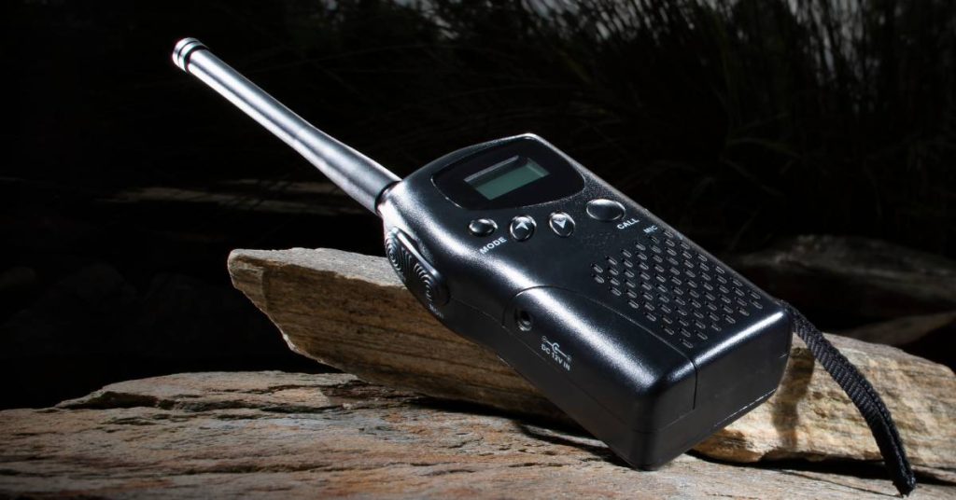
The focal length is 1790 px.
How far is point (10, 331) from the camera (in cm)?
53.3
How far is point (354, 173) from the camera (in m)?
0.468
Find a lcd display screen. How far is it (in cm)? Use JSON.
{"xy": [506, 176], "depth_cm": 45.7}
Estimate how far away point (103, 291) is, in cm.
56.0
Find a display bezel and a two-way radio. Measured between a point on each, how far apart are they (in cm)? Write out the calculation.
Display bezel: pixel (518, 196), depth ≈ 44.9 cm
Two-way radio: pixel (557, 279), depth ≈ 41.7 cm
Difference in the image plane ≈ 2.2 cm
Depth difference = 44.9 − 41.7 = 3.2 cm
Straight-line distance = √(difference in the image plane² + depth difference²) = √(2.2² + 3.2²) = 3.9 cm
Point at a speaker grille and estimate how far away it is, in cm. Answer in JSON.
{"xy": [678, 287], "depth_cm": 41.9}
